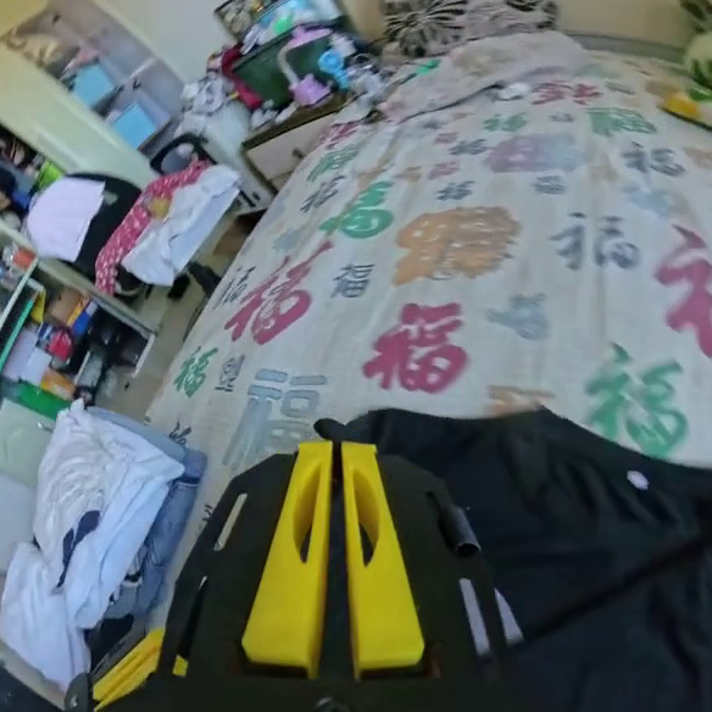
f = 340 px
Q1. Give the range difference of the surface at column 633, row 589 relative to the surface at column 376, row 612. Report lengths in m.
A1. about 0.09 m

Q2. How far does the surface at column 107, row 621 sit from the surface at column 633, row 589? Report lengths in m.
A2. about 0.61 m

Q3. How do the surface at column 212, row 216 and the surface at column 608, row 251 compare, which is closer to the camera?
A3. the surface at column 608, row 251

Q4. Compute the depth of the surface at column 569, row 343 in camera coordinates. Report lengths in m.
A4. about 0.28 m

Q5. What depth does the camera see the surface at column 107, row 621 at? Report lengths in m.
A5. about 0.30 m

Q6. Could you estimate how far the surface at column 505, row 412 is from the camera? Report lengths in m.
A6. about 0.27 m

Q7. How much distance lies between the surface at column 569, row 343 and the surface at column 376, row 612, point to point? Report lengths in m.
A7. about 0.30 m

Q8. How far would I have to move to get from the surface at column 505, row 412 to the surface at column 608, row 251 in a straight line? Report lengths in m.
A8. about 0.22 m

